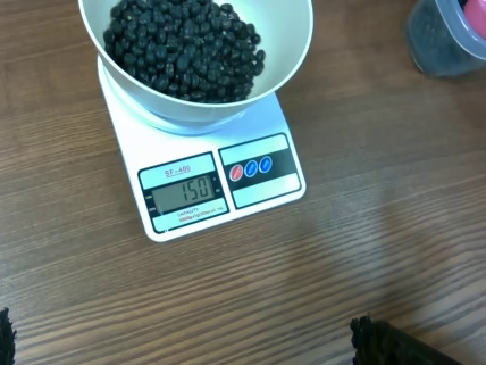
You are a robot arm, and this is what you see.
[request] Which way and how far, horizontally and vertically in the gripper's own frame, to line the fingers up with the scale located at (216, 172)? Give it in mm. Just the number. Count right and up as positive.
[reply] (+20, -42)
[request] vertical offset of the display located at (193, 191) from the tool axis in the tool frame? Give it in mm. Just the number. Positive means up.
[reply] -55
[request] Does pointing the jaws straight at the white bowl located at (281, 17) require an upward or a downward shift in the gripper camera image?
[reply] up
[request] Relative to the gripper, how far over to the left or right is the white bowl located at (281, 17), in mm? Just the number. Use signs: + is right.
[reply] +72
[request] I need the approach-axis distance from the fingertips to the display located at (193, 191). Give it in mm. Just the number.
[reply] 217
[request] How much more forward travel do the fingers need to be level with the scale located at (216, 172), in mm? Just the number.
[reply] 228
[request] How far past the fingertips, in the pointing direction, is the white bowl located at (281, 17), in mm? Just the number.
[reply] 267
